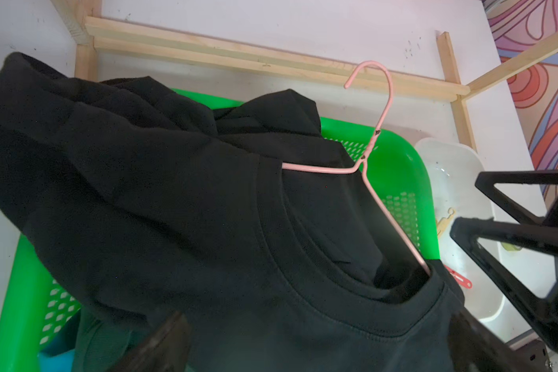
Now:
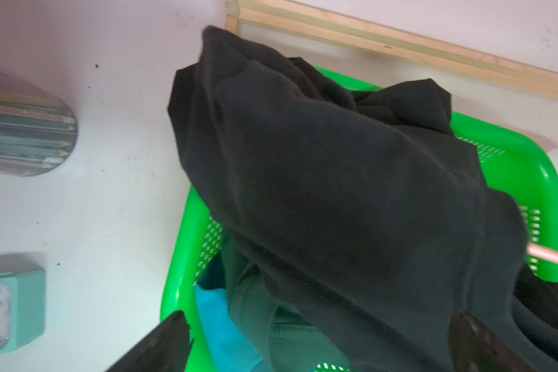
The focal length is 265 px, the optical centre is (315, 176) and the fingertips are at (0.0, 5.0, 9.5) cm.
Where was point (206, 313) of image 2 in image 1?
out of view
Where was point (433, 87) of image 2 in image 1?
[293, 96]
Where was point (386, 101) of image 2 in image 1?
[250, 113]
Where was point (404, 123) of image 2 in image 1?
[271, 131]
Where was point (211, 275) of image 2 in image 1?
[63, 338]
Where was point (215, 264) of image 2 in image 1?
[72, 324]
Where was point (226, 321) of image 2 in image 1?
out of view
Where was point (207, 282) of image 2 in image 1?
[56, 347]
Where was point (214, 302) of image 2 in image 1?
[66, 367]
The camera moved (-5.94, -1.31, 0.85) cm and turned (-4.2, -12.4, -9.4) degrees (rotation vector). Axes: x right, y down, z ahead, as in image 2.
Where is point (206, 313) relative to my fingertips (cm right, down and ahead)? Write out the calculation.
Match in image 1: out of view, so can't triangulate
Estimated depth ≈ 20.8 cm
Right of the camera ≈ -8.6 cm
Down from the camera ≈ 10.1 cm
From the fingertips = (right, down, depth) − fingertips = (-8.6, 10.1, 20.8) − (0.0, 5.0, 9.5) = (-8.6, 5.1, 11.3) cm
Between the fingers? no
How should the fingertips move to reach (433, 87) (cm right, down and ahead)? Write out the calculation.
Match in image 1: (293, 96)
Lens distortion: small
With the camera's turn undone = (293, 96) rotated by (4.2, 12.4, 9.4) degrees = (366, 75)
Parallax in x = 366 − 433 = -67 px
Pixels from centre = 366 − 315 = 51 px
Depth = (focal length × move right − pixels from centre × move ahead) ÷ parallax = (265 × (-5.94) − 51 × 0.85) ÷ (-67) = (-1574.1 − 43.35) ÷ (-67) = -1617.45 ÷ (-67) = 24.1 cm
Right of the camera ≈ 10.6 cm
Down from the camera ≈ -7.5 cm
From the fingertips = (right, down, depth) − fingertips = (10.6, -7.5, 24.1) − (0.0, 5.0, 9.5) = (10.6, -12.5, 14.6) cm
Between the fingers? no
